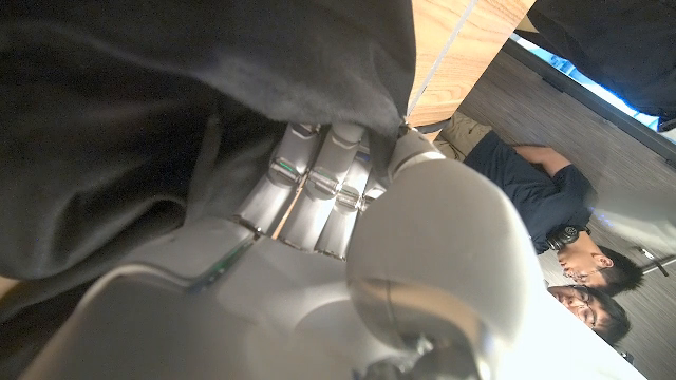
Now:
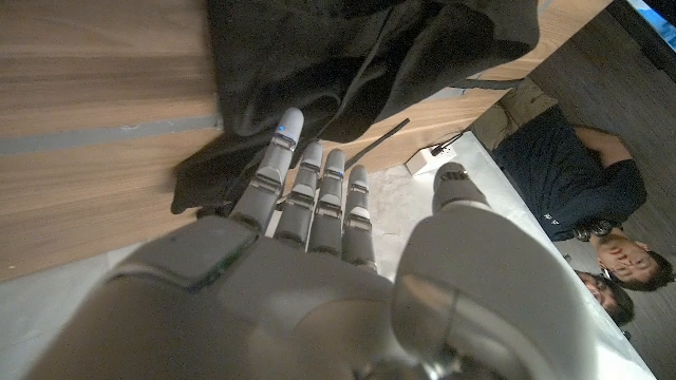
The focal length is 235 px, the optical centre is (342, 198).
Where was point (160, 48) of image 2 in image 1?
out of view
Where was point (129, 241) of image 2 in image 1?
out of view
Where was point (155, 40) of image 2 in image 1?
out of view
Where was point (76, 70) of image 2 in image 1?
out of view
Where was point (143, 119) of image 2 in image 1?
out of view
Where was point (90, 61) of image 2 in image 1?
out of view
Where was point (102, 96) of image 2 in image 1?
out of view
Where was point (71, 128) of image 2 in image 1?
out of view
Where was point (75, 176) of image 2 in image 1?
out of view
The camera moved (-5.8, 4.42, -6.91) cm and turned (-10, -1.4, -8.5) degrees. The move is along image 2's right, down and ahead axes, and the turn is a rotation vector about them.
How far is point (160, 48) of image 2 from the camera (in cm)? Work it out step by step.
Match in image 1: out of view, so can't triangulate
Estimated depth ~ 17.4 cm
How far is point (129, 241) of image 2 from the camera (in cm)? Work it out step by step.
Match in image 1: out of view, so can't triangulate
Estimated depth ~ 36.3 cm
